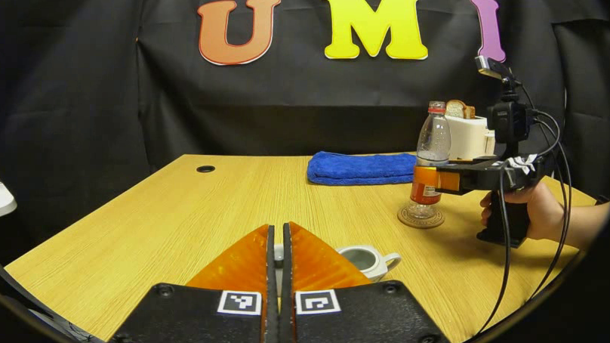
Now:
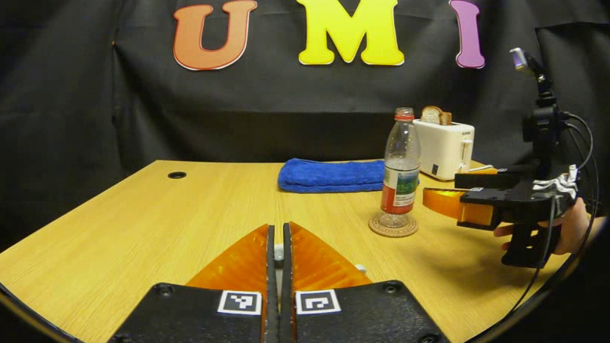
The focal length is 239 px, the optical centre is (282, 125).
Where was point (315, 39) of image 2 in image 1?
[341, 34]
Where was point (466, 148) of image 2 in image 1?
[489, 142]
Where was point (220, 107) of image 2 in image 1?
[248, 102]
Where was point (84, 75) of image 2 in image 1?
[108, 72]
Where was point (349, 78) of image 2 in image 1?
[374, 72]
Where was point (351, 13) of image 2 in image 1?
[374, 8]
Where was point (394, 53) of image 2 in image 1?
[418, 47]
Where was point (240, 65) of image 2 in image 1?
[266, 59]
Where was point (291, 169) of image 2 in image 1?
[319, 162]
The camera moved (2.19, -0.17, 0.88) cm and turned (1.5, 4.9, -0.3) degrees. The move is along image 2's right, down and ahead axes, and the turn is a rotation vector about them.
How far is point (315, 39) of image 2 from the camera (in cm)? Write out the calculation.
In image 1: (341, 34)
Lens distortion: too large to triangulate
Estimated depth ≈ 69.8 cm
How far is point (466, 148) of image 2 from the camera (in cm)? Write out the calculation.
In image 1: (489, 142)
Lens distortion: too large to triangulate
Estimated depth ≈ 46.0 cm
